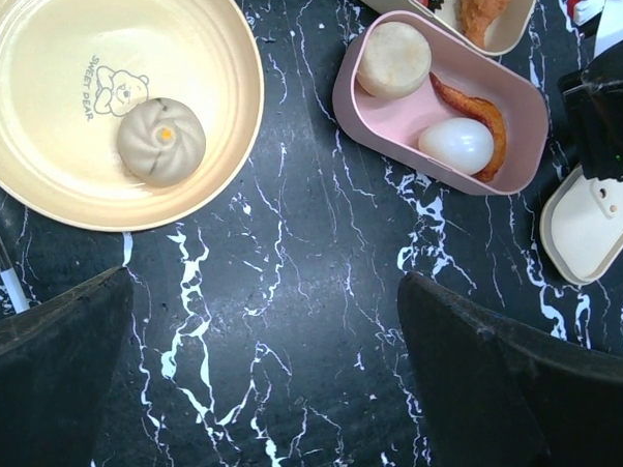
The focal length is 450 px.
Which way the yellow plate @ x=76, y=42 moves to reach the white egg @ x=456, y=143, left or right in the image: right.
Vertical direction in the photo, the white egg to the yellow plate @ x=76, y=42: up.
